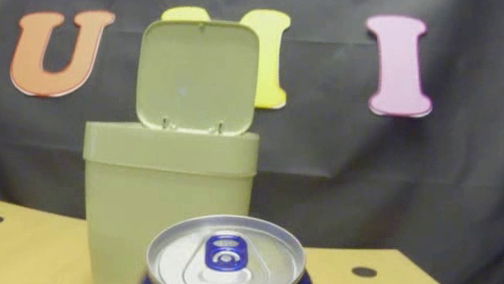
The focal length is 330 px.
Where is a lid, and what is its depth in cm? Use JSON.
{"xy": [200, 54], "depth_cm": 52.0}
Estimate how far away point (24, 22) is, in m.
0.840
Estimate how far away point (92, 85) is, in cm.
85.8
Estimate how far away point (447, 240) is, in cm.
74.2
